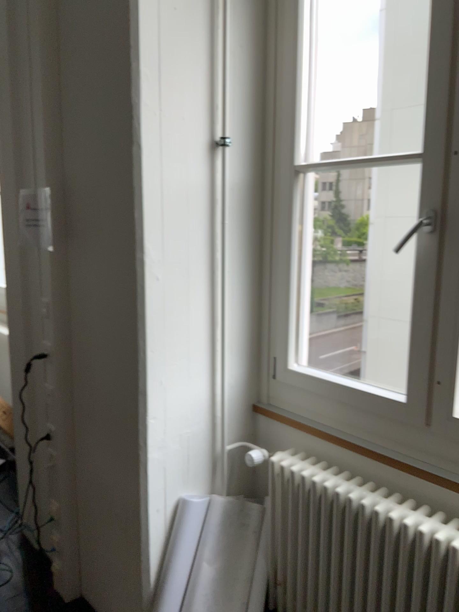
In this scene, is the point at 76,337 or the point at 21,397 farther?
the point at 21,397

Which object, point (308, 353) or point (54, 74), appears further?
point (308, 353)

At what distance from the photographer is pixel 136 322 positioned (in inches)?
66.0

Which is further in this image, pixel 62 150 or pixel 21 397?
pixel 21 397

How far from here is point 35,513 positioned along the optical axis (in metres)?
2.60

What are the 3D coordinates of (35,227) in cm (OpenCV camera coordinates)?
(-87, -32, 232)

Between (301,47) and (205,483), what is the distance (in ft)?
5.29

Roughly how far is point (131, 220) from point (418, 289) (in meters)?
0.90

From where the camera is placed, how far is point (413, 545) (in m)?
1.43

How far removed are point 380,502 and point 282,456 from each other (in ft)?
1.34

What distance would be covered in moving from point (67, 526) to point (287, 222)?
5.37ft

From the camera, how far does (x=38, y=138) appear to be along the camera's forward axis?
215 centimetres

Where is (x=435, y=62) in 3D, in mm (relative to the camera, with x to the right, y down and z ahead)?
(562, -645, 1401)

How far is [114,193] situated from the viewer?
1.77 m

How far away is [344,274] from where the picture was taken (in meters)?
2.31

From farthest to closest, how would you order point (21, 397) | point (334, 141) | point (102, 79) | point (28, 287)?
1. point (21, 397)
2. point (28, 287)
3. point (334, 141)
4. point (102, 79)

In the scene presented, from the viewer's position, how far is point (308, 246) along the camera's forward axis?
2041 millimetres

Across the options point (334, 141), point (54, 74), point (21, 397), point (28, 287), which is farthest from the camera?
point (21, 397)

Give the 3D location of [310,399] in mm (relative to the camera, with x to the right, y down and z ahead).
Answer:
(301, 365, 1883)

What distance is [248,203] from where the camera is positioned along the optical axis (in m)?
1.87

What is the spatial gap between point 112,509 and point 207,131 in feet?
4.71

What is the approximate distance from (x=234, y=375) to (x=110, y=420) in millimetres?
501

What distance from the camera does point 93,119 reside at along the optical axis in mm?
1811
